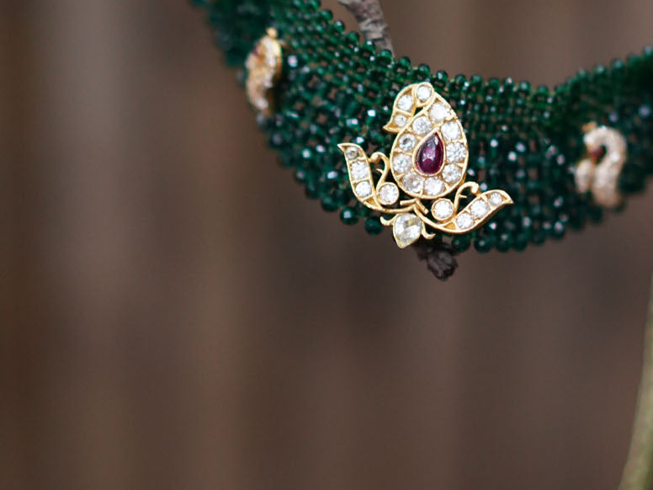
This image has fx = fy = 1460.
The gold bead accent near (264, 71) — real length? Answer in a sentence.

The overall length of the gold bead accent near (264, 71) works out to 1.6 cm.

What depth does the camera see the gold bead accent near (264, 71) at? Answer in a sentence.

Looking through the camera, the gold bead accent near (264, 71) is about 26.9 cm away.

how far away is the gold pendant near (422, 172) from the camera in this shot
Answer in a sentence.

The image puts the gold pendant near (422, 172) at a depth of 24.6 cm.

